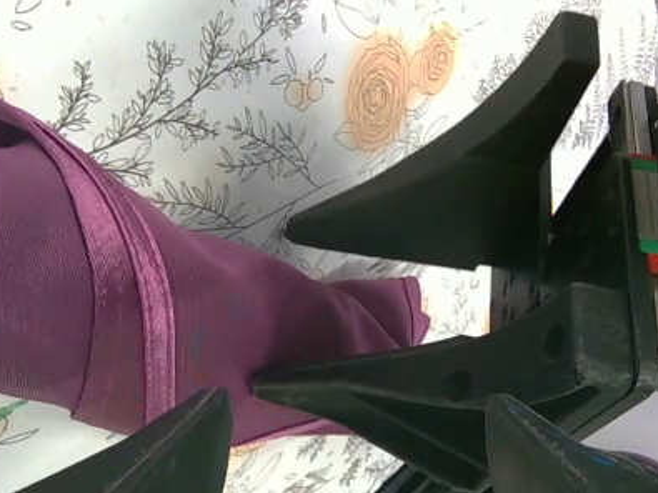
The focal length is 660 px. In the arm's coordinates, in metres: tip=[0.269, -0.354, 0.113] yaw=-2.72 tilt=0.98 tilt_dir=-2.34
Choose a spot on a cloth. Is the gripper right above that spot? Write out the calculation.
Cloth: pixel (5, 268)
Where the gripper would land: (192, 326)
Gap right in the picture ≈ -0.041 m
Gap up in the picture ≈ 0.033 m
Picture right, in the arm's axes = (cos(yaw), sin(yaw)) = (cos(-2.72), sin(-2.72)) = (-0.912, -0.409)
Picture up, in the arm's axes = (-sin(yaw), cos(yaw)) = (0.409, -0.912)
Move = gap right × picture right + gap up × picture up = -0.041 × (-0.912, -0.409) + 0.033 × (0.409, -0.912) = (0.051, -0.013) m
New position = tip + move = (0.269, -0.354) + (0.051, -0.013) = (0.320, -0.367) m
Length of the move = √(0.051² + (-0.013)²) = 0.053 m
Lined up (within 0.02 m)? 0.053 ≥ 0.02, so no
